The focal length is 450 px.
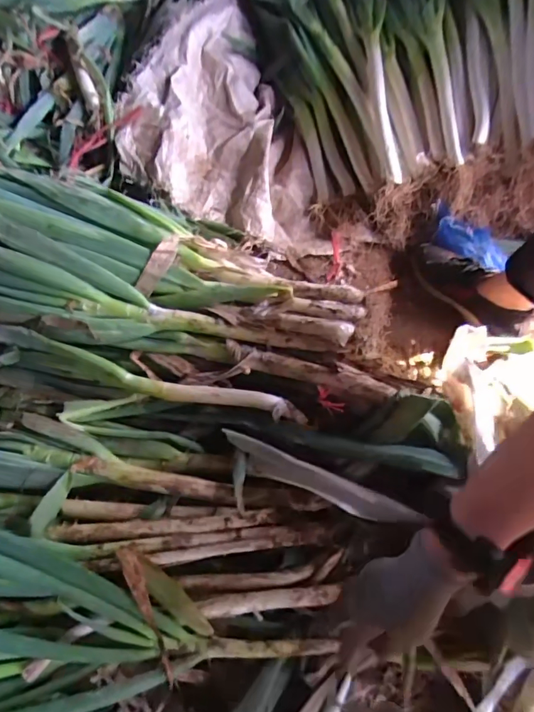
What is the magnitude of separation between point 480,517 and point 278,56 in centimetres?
109.0

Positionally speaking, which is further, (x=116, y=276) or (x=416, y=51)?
(x=416, y=51)

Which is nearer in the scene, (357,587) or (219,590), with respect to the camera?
(357,587)

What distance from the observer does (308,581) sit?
1.858ft

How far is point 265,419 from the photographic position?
2.124 feet

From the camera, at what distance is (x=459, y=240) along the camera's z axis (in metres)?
0.841

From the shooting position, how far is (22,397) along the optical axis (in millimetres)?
673

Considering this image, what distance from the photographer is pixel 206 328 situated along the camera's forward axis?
2.243ft

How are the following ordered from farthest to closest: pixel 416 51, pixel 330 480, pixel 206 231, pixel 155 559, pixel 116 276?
pixel 416 51, pixel 206 231, pixel 116 276, pixel 330 480, pixel 155 559

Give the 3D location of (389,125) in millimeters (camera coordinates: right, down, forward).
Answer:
(228, -429, 853)

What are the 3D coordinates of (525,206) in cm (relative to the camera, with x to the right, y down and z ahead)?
(46.5, -26.9, 82.7)

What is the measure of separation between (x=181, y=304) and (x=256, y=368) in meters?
0.158

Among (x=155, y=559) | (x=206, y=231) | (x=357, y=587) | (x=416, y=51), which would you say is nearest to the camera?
(x=357, y=587)

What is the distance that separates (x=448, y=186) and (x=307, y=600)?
2.309 ft

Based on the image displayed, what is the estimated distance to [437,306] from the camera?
2.590 feet

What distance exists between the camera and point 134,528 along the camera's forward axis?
1.847 ft

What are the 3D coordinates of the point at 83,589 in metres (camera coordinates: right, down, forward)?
(-0.196, 0.249, 0.480)

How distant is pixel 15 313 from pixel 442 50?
955 millimetres

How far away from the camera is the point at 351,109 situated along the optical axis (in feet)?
3.208

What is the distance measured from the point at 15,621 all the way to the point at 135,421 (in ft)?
0.919

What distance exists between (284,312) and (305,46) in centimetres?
73.0

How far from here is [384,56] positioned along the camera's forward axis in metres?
0.959
